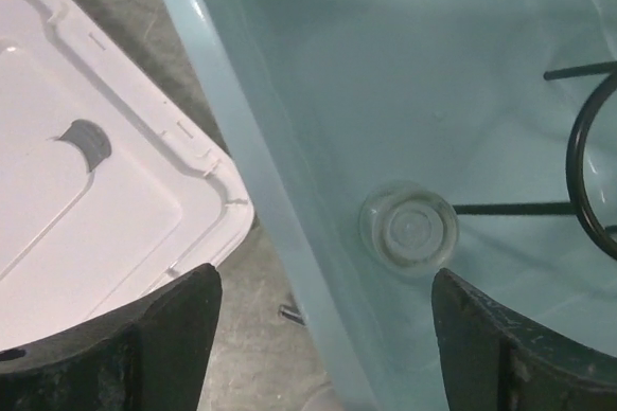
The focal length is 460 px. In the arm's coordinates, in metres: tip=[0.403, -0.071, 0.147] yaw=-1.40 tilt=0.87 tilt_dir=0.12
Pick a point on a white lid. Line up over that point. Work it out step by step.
White lid: at (39, 237)
Going straight down, the gripper lands at: (324, 275)
Error right in the image ≈ -0.172 m
Error up in the image ≈ 0.004 m
Image right, in the arm's axes = (cos(yaw), sin(yaw)) = (cos(-1.40), sin(-1.40)) = (0.170, -0.985)
Image up, in the arm's axes = (-sin(yaw), cos(yaw)) = (0.985, 0.170)
Move = error right · image right + error up · image up = -0.172 · (0.170, -0.985) + 0.004 · (0.985, 0.170) = (-0.025, 0.170) m
Goal = tip + move = (0.403, -0.071) + (-0.025, 0.170) = (0.378, 0.099) m
Distance to move = √((-0.025)² + 0.170²) = 0.172 m
Lined up already (within 0.02 m)? 0.172 ≥ 0.02, so no
